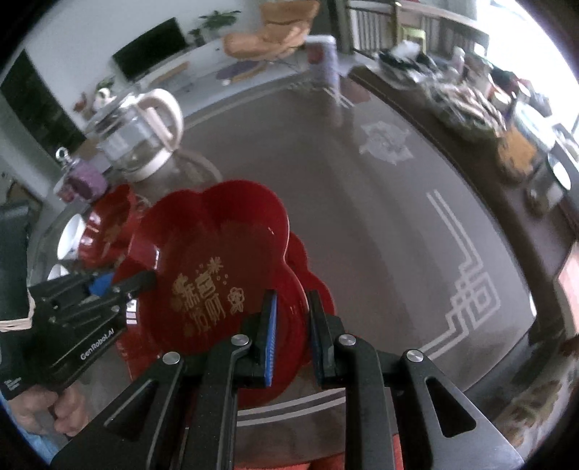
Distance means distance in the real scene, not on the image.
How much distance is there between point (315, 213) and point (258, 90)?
0.399 metres

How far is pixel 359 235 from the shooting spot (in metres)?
0.249

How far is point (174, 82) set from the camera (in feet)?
6.154

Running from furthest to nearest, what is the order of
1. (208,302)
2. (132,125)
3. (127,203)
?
(127,203) > (132,125) > (208,302)

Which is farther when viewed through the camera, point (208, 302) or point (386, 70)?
point (386, 70)

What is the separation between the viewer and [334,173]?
0.971 feet

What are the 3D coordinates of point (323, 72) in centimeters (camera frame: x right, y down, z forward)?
(8.1, -36.0, 37.9)

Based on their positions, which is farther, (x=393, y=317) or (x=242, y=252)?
(x=393, y=317)

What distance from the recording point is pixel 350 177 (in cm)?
28.8

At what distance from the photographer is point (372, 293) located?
217mm

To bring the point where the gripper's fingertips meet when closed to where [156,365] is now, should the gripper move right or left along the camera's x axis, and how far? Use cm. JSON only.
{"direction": "left", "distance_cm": 4.5}

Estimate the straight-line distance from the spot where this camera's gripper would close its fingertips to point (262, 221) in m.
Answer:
0.057

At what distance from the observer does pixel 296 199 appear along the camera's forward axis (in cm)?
28.9

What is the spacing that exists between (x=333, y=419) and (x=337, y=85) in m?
0.587

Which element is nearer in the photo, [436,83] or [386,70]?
[436,83]

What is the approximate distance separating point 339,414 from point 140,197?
0.475m

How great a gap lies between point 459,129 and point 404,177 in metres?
0.271

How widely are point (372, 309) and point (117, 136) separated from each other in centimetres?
49.8

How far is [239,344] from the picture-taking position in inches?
2.94

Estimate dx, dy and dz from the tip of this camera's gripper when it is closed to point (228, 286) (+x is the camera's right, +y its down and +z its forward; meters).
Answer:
(-0.040, -0.005, 0.016)

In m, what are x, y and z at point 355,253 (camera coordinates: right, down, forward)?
(0.077, 0.016, 0.240)

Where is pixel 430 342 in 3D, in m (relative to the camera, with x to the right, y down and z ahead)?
(0.149, 0.106, 0.177)

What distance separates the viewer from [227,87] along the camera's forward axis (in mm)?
1609

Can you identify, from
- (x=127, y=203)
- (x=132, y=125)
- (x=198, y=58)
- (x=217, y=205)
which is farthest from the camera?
(x=198, y=58)

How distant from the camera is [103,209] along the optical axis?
35.3 cm

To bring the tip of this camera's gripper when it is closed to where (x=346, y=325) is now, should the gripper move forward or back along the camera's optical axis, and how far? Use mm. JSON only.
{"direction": "forward", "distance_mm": 79}

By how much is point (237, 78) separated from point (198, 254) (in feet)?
6.916
